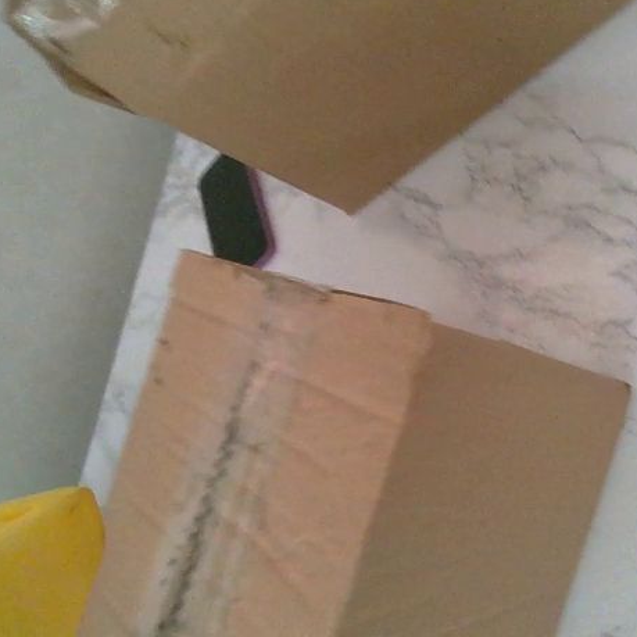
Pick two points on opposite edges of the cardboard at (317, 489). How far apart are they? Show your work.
Actual size ≈ 20.4 cm
Edges: (128, 442), (579, 555)
Size in pixels = √((579 − 128)² + (555 − 442)²) = 465 px
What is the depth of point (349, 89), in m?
0.302
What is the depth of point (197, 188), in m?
0.574
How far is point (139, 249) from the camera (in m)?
0.689
